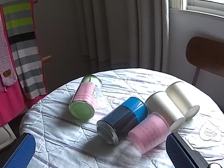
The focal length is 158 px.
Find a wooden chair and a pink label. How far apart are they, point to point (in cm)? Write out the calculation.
Wooden chair: at (221, 59), depth ≈ 64.3 cm
Pink label: at (84, 97), depth ≈ 37.6 cm
Gap across the image ≈ 69.6 cm
Depth gap = 64.3 − 37.6 = 26.7 cm
Distance = √(gap across the image² + depth gap²) = √(69.6² + 26.7²) = 74.5 cm
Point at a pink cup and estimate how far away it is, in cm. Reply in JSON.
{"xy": [149, 132], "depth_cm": 27.2}
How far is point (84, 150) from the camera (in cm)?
31.3
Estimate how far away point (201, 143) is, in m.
0.277
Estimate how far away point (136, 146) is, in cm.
28.6
